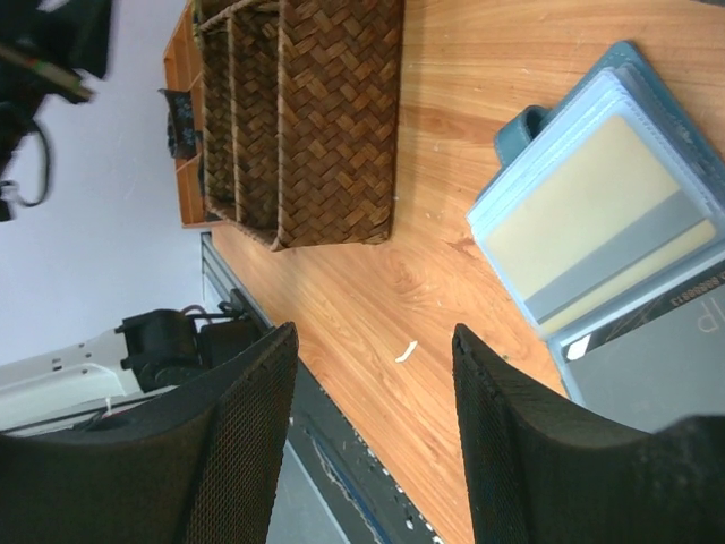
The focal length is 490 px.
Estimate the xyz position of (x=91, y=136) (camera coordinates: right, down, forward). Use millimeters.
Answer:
(-396, -198, 732)

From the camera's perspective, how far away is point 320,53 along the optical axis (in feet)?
0.912

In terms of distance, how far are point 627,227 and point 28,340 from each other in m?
0.892

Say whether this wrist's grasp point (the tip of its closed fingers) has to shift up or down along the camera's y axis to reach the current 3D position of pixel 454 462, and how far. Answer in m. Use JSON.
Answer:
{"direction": "down", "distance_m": 0.102}

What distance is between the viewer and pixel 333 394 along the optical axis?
1.507ft

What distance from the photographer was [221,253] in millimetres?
786

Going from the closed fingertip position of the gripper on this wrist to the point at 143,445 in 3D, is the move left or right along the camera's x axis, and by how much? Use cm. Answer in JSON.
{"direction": "left", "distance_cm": 2.9}

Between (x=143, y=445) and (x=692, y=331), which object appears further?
(x=692, y=331)

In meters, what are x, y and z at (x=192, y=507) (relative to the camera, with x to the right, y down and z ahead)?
(-0.024, 0.033, 0.071)

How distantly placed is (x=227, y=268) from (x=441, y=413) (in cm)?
53.2

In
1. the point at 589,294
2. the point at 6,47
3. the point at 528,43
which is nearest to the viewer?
the point at 589,294

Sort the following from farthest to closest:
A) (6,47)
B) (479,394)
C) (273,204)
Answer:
(273,204), (6,47), (479,394)

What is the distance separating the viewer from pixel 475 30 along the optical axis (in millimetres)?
246

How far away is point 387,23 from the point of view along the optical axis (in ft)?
0.957

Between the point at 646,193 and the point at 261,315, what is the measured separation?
1.748 ft

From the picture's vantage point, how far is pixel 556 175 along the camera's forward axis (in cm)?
18.9

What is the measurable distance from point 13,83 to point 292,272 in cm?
27.5

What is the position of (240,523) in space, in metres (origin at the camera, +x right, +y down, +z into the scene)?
(-0.023, 0.047, 0.093)

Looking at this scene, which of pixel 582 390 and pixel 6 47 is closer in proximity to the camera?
pixel 582 390

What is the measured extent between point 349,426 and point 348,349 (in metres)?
0.072

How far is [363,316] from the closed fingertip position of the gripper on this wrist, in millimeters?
241

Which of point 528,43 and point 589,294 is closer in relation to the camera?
point 589,294

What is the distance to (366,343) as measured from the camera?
15.44 inches

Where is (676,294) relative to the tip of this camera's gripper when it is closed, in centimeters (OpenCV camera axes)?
(10.8, -1.1, 1.6)

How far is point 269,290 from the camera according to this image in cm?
59.2

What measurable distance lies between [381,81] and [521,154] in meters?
0.131

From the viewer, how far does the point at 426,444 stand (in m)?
0.331
